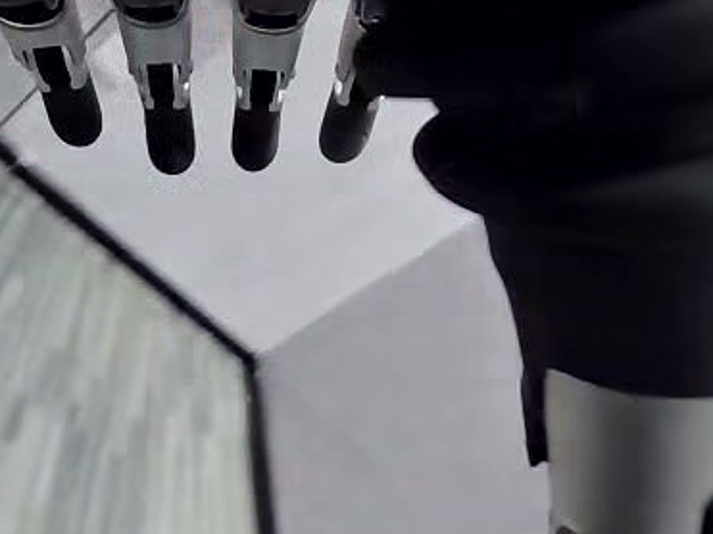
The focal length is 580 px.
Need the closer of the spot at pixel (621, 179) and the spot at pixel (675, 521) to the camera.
the spot at pixel (621, 179)
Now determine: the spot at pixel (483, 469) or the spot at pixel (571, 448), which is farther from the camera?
the spot at pixel (483, 469)
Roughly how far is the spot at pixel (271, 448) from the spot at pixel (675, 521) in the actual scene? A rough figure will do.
131 centimetres
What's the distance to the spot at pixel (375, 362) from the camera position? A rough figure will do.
136 centimetres
